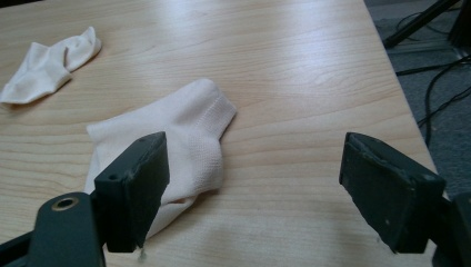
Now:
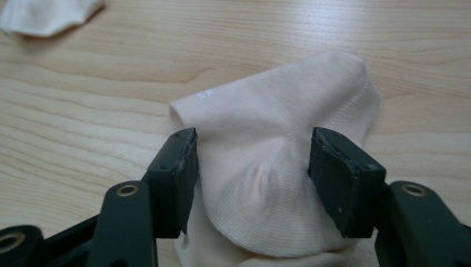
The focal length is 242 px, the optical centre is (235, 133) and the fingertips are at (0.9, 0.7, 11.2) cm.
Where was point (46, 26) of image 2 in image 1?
[26, 97]
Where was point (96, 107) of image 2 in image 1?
[50, 143]
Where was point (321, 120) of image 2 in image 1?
[189, 122]
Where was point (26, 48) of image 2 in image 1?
[12, 114]
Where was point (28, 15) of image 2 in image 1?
[14, 91]
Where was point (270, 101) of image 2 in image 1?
[157, 116]
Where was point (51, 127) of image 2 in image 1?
[17, 161]
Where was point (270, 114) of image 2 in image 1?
[156, 123]
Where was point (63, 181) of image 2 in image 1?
[16, 194]
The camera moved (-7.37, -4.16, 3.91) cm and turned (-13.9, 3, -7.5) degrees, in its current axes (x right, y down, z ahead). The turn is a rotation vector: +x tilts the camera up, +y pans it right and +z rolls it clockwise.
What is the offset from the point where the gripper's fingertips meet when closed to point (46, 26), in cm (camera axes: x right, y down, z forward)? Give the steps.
Match in image 1: (26, 97)
Lens distortion: small
Without the rotation = (26, 97) rotated by (13.9, -3, 7.5) degrees = (-6, -3)
Disparity in x = -6 - 46 = -52 px
Pixels from centre = -6 - 235 = -241 px
Depth = (focal length * move right - pixels from centre * move ahead) / disparity = (242 * (-7.37) - (-241) * 3.91) / (-52) = (-1783.54 - (-942.31)) / (-52) = -841.23 / (-52) = 16.2 cm
Right of the camera ~ -12.8 cm
Down from the camera ~ -7.2 cm
Offset = (right, down, depth) - fingertips = (-12.8, -7.2, 16.2) - (0.9, 0.7, 11.2) = (-13.7, -7.9, 5.0) cm
Would closing now pinch that exact spot? no
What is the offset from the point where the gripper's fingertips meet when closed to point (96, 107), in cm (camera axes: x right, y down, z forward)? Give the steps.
Match in image 1: (50, 143)
Lens distortion: small
Without the rotation = (50, 143) rotated by (13.9, -3, 7.5) degrees = (27, 56)
Disparity in x = 27 - 96 = -69 px
Pixels from centre = 27 - 235 = -208 px
Depth = (focal length * move right - pixels from centre * move ahead) / disparity = (242 * (-7.37) - (-208) * 3.91) / (-69) = (-1783.54 - (-813.28)) / (-69) = -970.26 / (-69) = 14.1 cm
Right of the camera = (x - centre x) * depth / focal length = (96 - 235) * 14.1 / 242 = -8.1 cm
Down from the camera = (y - centre y) * depth / focal length = (107 - 133) * 14.1 / 242 = -1.5 cm
Offset = (right, down, depth) - fingertips = (-8.1, -1.5, 14.1) - (0.9, 0.7, 11.2) = (-9.0, -2.2, 2.9) cm
Would closing now pinch that exact spot? no
